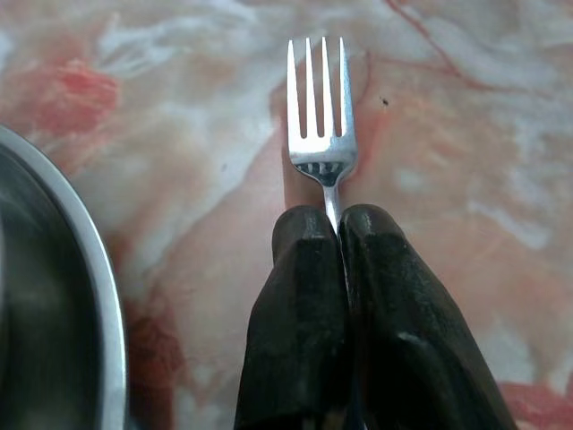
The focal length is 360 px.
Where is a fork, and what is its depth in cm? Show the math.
Location: (325, 157)
Endpoints: (289, 137), (354, 134)
Size in pixels = sqrt((354 - 289)^2 + (137 - 134)^2) = 65 px
True size: about 2.3 cm
Depth = focal length * true size / size in pixels = 360 * 2.3 / 65 = 12.7 cm
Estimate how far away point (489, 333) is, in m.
0.115
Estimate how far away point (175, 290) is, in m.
0.116
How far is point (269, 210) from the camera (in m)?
0.135
